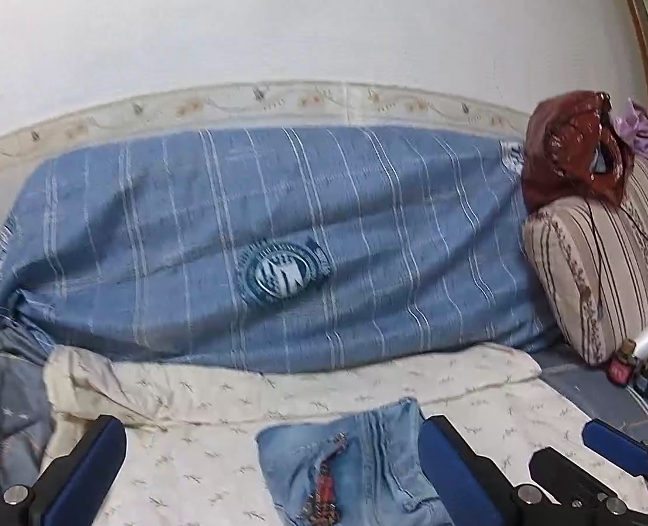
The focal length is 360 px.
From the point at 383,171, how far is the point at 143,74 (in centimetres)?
62.3

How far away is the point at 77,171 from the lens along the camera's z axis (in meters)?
0.547

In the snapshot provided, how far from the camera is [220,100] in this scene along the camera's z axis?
79.3cm

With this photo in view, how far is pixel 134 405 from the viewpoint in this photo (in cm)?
43.8

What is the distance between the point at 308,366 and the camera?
56.0 centimetres

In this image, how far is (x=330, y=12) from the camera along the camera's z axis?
798mm

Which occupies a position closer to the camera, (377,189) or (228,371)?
(228,371)

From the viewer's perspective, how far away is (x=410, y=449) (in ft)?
1.121

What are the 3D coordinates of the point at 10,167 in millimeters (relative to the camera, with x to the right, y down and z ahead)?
(-813, -305, 669)

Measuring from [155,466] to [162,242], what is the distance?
0.361 meters

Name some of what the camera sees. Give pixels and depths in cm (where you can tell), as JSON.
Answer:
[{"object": "striped pillow", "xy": [617, 260]}, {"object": "pants", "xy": [359, 506], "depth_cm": 25.5}, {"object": "red-brown bag", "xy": [570, 149]}, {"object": "blue striped cushion cover", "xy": [271, 243], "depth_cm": 60.6}]

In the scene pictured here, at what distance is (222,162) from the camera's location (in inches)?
23.56

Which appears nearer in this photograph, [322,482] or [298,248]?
[322,482]

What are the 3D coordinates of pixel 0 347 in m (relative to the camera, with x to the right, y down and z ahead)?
(-0.536, 0.121, 0.407)

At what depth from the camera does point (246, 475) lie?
14.47 inches

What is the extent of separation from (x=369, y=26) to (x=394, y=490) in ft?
3.367

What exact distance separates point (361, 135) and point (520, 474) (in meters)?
0.635

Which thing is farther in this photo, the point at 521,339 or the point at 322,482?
the point at 521,339
